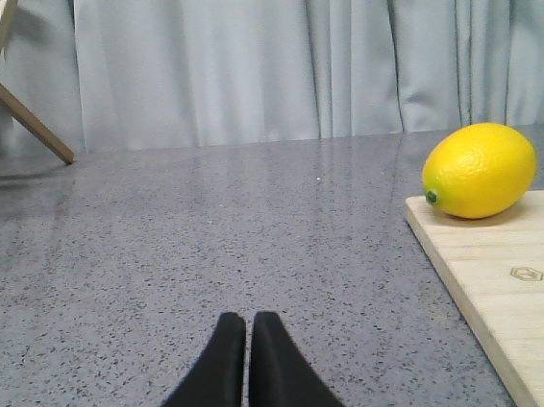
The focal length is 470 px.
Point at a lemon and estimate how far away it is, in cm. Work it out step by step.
Pixel: (481, 170)
Edge pixels: (470, 125), (488, 215)
Size in pixels = √((488 − 470)² + (215 − 125)²) = 92 px
Physical size ≈ 6.7 cm
Depth = focal length × physical size ÷ size in pixels = 470 × 6.7 ÷ 92 = 34.2 cm
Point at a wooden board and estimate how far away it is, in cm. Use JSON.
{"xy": [495, 263], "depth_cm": 29.2}
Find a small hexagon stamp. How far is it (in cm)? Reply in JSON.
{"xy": [528, 274], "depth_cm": 27.8}
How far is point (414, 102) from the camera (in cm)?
70.3
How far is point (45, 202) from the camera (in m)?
0.552
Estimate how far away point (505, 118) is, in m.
0.707
